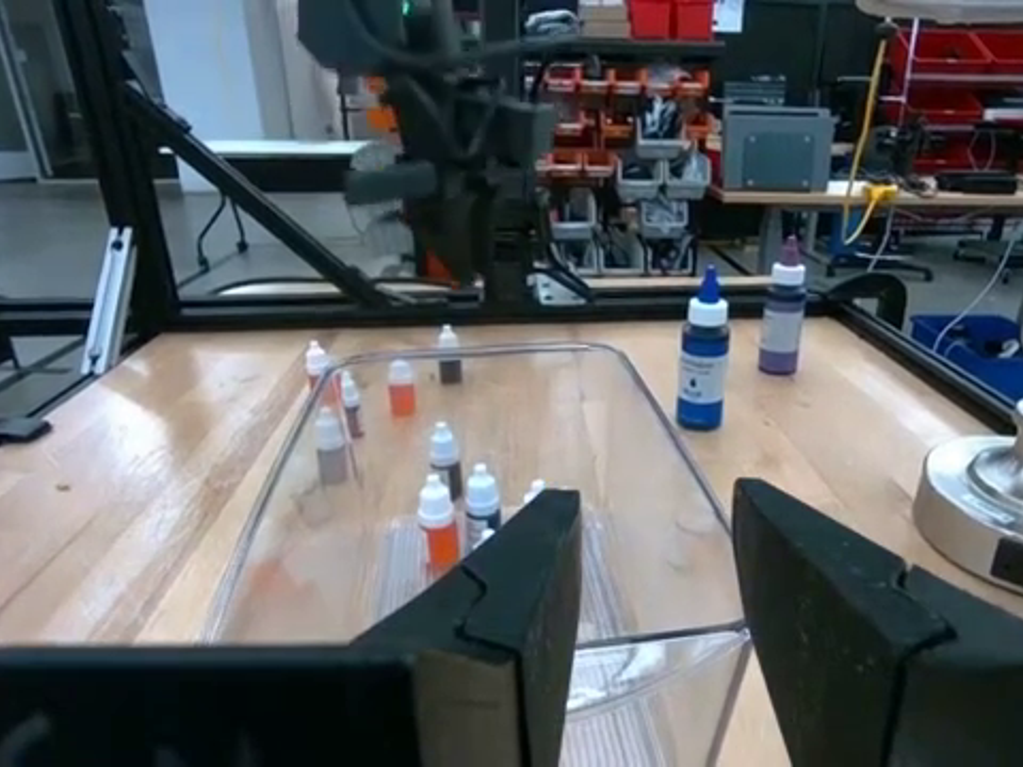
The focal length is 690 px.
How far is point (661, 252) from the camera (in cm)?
232.2
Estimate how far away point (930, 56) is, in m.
4.332
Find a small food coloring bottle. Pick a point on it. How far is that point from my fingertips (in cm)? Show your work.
Where the fingertips would meet: pixel (660, 504), depth ≈ 10.9 cm
Small food coloring bottle: pixel (704, 358), depth ≈ 48.7 cm
Ahead = object depth - fingertip depth = 48.7 - 10.9 = 37.8 cm
Right of the fingertips ≈ 6.7 cm
Down from the fingertips ≈ -3.8 cm
Distance = sqrt(ahead^2 + right^2 + down^2) = sqrt(37.8^2 + 6.7^2 + (-3.8)^2) = 38.6 cm
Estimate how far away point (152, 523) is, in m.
0.389
